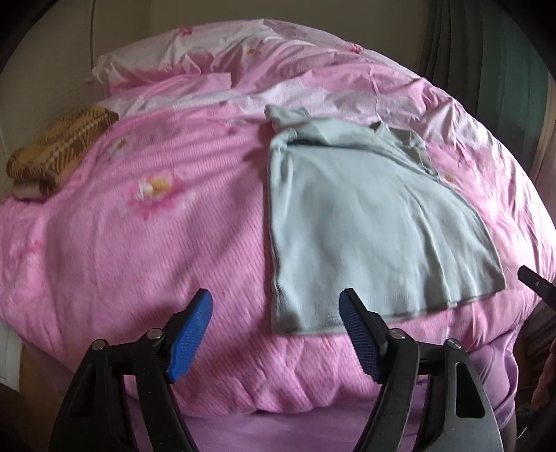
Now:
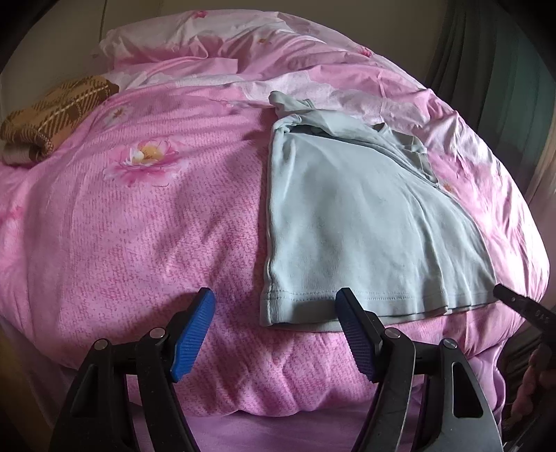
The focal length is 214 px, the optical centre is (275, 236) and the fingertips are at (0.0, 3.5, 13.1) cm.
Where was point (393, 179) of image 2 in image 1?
[390, 182]
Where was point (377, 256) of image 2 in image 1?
[375, 263]
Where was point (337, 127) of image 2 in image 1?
[332, 135]
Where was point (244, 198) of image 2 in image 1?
[249, 221]
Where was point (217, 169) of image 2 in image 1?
[222, 195]
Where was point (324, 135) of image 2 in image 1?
[321, 145]
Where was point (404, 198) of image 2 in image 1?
[402, 199]
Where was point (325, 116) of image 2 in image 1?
[319, 127]
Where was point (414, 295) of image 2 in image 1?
[415, 294]
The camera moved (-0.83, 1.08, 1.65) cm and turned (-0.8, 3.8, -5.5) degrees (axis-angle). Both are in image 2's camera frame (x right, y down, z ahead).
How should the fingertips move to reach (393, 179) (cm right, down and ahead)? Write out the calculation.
In image 1: (390, 182)
Lens distortion: noticeable, but triangulation still works here
Without the rotation = (390, 182) rotated by (0.8, -3.8, 5.5) degrees = (377, 191)
Shift in x = 377 - 393 = -16 px
Pixels from centre = 377 - 275 = 102 px
Depth = (focal length * move right - pixels from centre * move ahead) / shift = (214 * (-0.83) - 102 * 1.65) / (-16) = (-177.62 - 168.3) / (-16) = -345.92 / (-16) = 21.6 cm
Right of the camera ~ 13.8 cm
Down from the camera ~ -6.5 cm
Offset = (right, down, depth) - fingertips = (13.8, -6.5, 21.6) - (0.0, 3.5, 13.1) = (13.8, -10.0, 8.5) cm
Between the fingers? no
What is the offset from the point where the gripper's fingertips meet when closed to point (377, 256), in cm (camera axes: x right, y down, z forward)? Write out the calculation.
In image 1: (375, 263)
Lens distortion: small
Without the rotation = (375, 263) rotated by (0.8, -3.8, 5.5) degrees = (355, 268)
Shift in x = 355 - 377 = -22 px
Pixels from centre = 355 - 275 = 80 px
Depth = (focal length * move right - pixels from centre * move ahead) / shift = (214 * (-0.83) - 80 * 1.65) / (-22) = (-177.62 - 132) / (-22) = -309.62 / (-22) = 14.1 cm
Right of the camera ~ 7.4 cm
Down from the camera ~ 1.5 cm
Offset = (right, down, depth) - fingertips = (7.4, 1.5, 14.1) - (0.0, 3.5, 13.1) = (7.4, -2.0, 1.0) cm
Between the fingers? no
